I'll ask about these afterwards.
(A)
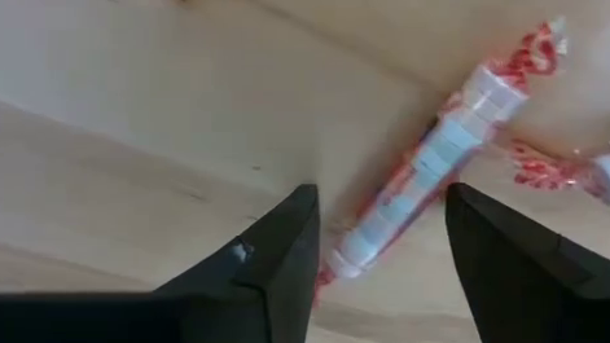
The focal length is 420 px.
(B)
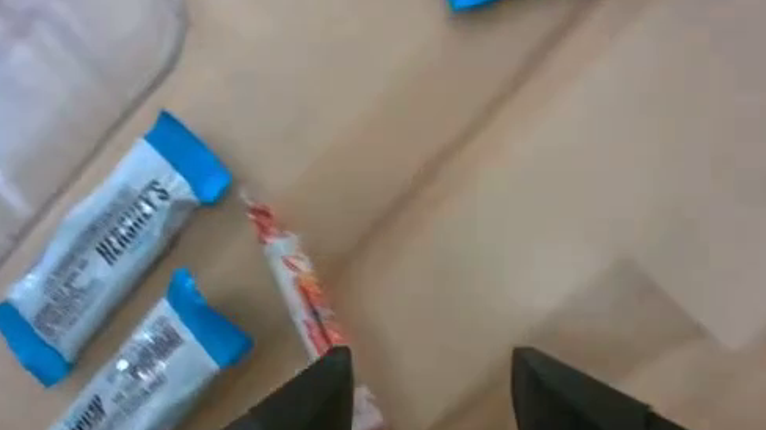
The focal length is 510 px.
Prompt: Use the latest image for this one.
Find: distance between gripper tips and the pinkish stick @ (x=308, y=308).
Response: roughly 5.8 centimetres

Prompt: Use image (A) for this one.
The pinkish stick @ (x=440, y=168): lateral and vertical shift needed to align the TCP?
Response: The offset is 0.9 centimetres right and 1.5 centimetres up.

